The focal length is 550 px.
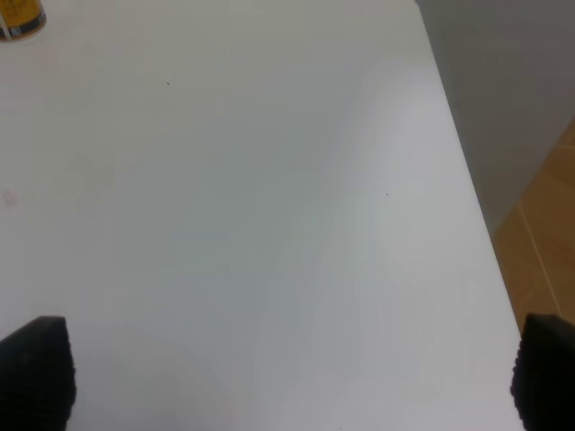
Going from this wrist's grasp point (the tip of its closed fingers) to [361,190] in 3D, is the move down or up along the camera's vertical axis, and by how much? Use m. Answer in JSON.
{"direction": "up", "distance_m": 0.051}

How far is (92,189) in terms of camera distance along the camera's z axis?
0.45 metres

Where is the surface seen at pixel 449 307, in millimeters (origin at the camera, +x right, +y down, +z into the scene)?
(117, 67, 403)

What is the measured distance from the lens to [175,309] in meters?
0.39

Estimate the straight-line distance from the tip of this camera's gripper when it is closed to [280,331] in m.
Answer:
0.27

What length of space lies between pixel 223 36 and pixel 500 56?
0.44 metres

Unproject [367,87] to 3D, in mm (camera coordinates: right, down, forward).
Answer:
(76, -127, 541)

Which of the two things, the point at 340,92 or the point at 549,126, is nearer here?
the point at 340,92

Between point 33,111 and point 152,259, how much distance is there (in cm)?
19.8

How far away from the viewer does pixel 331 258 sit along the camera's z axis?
42.3cm

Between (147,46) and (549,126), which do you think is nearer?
(147,46)

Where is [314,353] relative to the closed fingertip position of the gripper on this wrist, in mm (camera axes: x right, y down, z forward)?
(15, 65, 257)

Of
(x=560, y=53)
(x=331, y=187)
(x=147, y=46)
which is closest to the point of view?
(x=331, y=187)

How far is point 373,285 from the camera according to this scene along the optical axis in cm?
41.1

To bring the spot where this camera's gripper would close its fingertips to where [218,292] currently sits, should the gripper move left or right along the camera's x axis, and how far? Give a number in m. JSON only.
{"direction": "left", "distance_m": 0.054}

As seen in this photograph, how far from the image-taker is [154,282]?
0.40 meters

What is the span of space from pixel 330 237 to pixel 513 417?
0.18m

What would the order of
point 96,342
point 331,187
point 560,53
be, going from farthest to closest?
1. point 560,53
2. point 331,187
3. point 96,342

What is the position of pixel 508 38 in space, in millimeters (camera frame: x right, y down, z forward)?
(304, -248, 769)

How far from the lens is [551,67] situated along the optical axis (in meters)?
0.83

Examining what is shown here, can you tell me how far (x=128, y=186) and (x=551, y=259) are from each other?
1247 millimetres

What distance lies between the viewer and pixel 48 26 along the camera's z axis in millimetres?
569

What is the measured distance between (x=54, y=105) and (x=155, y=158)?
0.12m

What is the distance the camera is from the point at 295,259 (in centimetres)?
42.0

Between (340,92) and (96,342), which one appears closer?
(96,342)

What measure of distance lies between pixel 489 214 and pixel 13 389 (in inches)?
46.29

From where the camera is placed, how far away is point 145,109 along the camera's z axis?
1.666ft
